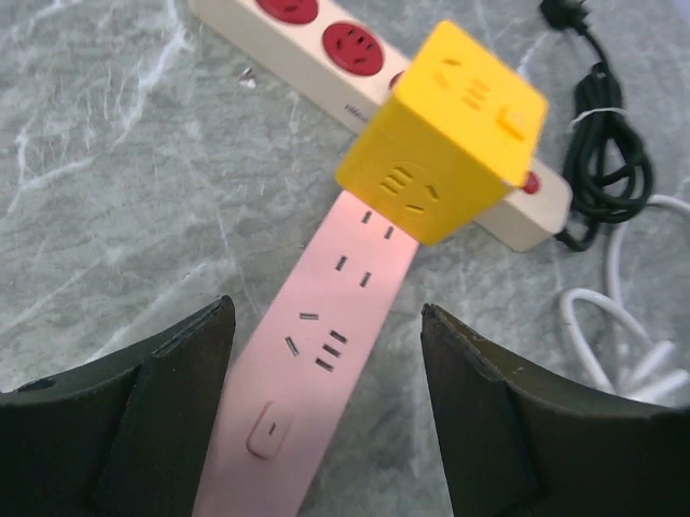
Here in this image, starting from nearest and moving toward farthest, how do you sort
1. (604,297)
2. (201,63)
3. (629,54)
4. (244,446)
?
(244,446)
(201,63)
(604,297)
(629,54)

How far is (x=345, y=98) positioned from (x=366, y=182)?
7.2 cm

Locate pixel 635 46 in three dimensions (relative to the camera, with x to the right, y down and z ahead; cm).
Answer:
(31.4, -23.1, 44.9)

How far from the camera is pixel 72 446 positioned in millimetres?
62

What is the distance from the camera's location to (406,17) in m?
0.312

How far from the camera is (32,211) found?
0.169 m

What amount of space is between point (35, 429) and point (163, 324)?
0.403 feet

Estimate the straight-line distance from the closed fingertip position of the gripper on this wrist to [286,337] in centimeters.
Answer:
2.2

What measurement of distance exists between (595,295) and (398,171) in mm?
176

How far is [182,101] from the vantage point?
0.701 ft

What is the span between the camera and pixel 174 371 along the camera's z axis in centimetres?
9.8

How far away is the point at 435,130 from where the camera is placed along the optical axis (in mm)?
149

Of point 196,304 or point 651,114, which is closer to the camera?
point 196,304

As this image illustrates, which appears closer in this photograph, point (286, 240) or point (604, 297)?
point (286, 240)

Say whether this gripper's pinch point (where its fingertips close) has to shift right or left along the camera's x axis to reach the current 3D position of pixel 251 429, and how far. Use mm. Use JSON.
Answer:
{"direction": "left", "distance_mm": 25}

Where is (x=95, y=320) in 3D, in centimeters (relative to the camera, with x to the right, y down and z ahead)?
(-9.7, 2.3, 16.3)

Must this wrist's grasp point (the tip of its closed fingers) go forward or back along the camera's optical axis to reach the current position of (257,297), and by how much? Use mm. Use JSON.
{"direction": "forward", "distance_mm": 42}

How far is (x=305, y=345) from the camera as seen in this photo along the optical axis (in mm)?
160

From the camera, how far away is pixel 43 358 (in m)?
0.152

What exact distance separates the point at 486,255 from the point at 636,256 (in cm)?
14.4

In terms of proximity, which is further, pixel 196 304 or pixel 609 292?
pixel 609 292

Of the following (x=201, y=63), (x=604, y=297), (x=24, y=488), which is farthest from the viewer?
(x=604, y=297)

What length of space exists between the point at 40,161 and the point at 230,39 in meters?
0.120

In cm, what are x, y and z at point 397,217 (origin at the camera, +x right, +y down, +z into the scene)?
(2.5, -2.0, 19.3)

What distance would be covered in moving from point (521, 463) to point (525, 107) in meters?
0.149

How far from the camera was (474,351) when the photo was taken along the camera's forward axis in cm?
9.9

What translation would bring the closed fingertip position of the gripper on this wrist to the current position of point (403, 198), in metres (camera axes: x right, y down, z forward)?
(0.032, -0.045, 0.033)
